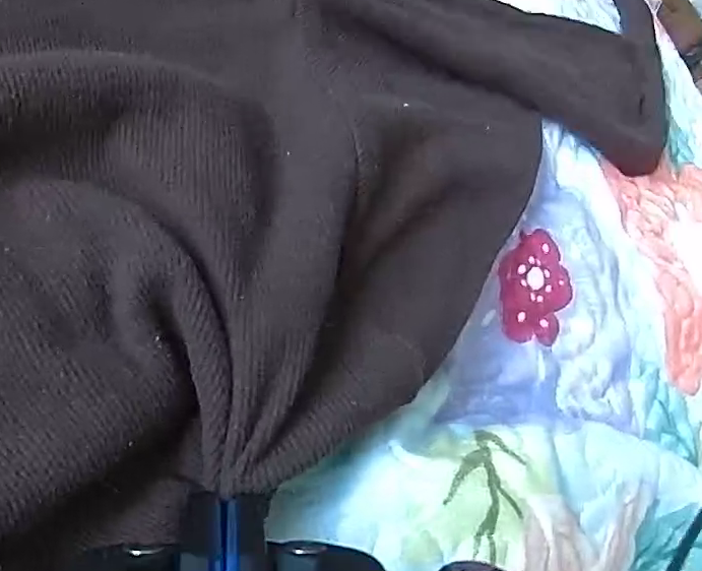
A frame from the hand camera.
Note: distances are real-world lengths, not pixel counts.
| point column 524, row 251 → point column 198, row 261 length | 156 mm |
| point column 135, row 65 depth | 185 mm |
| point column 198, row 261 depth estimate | 174 mm |
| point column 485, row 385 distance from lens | 250 mm |
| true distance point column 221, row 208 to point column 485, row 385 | 114 mm |
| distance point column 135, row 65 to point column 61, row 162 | 35 mm |
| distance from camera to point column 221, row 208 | 183 mm |
